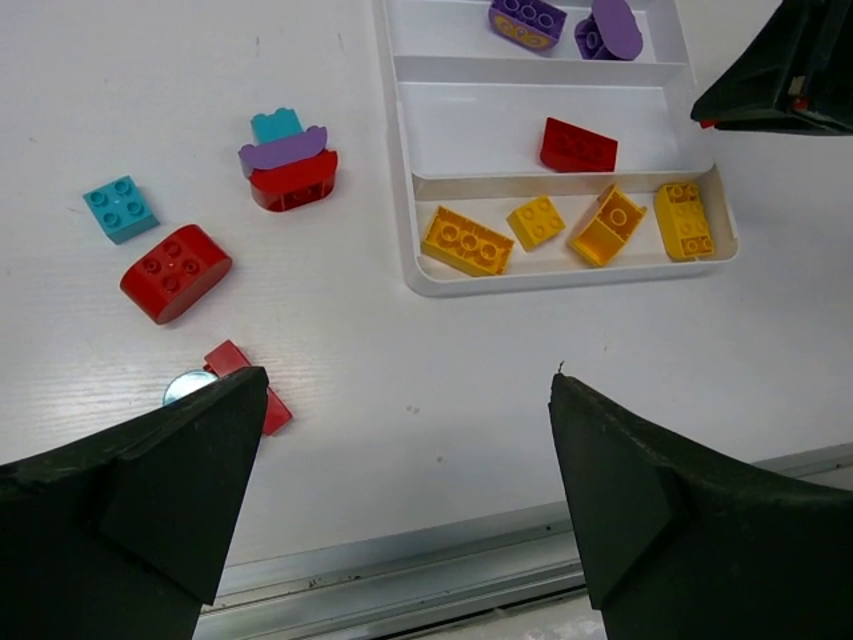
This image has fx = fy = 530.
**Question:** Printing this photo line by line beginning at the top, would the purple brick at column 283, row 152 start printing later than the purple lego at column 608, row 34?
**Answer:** yes

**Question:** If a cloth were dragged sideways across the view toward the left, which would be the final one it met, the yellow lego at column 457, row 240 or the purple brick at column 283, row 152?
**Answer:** the purple brick

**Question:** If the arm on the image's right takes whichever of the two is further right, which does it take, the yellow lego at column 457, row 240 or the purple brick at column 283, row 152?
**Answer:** the yellow lego

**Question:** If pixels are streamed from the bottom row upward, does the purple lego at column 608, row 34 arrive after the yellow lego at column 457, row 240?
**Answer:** yes

